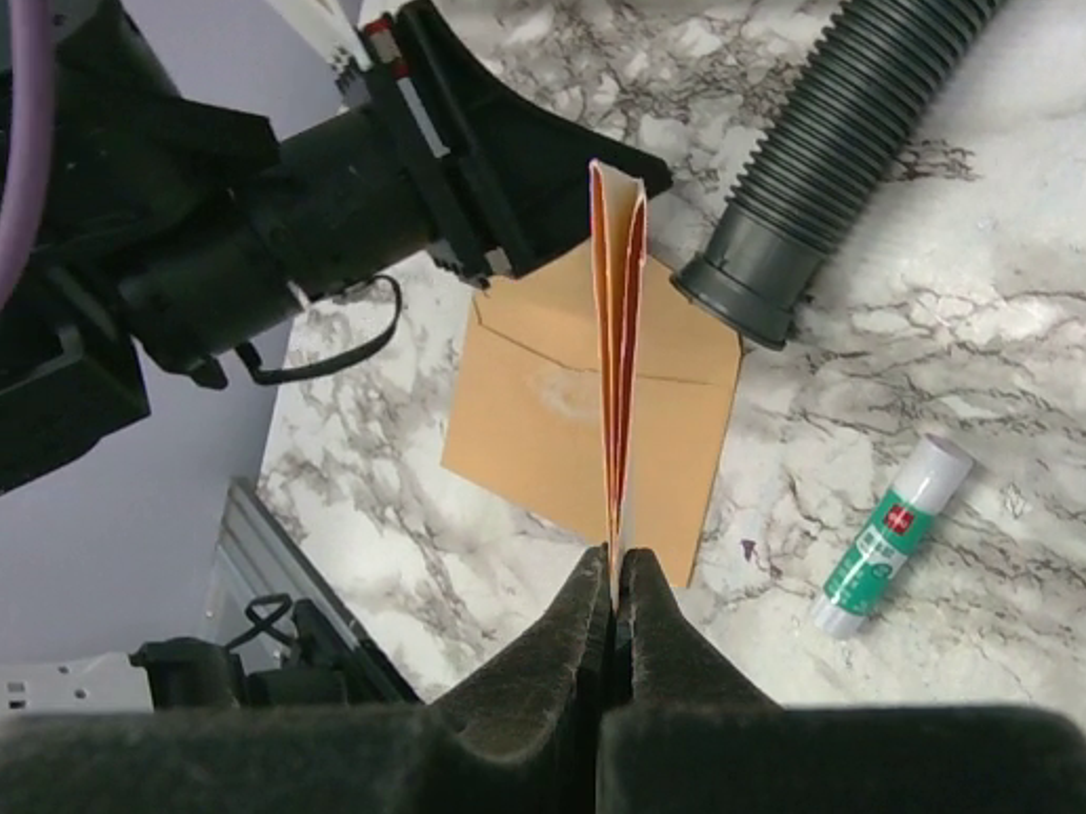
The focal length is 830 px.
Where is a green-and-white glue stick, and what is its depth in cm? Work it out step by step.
Position in the image: (935, 467)
Edge pixels: (825, 629), (953, 444)
Size in the image = sqrt((953 - 825)^2 + (629 - 444)^2) = 225 px
Physical size ≈ 8.3 cm
Depth = focal length * physical size / size in the image = 830 * 8.3 / 225 = 30.6 cm
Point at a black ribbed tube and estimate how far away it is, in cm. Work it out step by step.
Position in the image: (920, 1)
Edge pixels: (801, 79), (901, 145)
Size in the image = sqrt((901 - 801)^2 + (145 - 79)^2) = 120 px
Physical size ≈ 4.3 cm
Depth = focal length * physical size / size in the image = 830 * 4.3 / 120 = 29.7 cm
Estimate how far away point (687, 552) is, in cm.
38.1
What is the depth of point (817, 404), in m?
0.337
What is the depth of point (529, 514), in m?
0.465
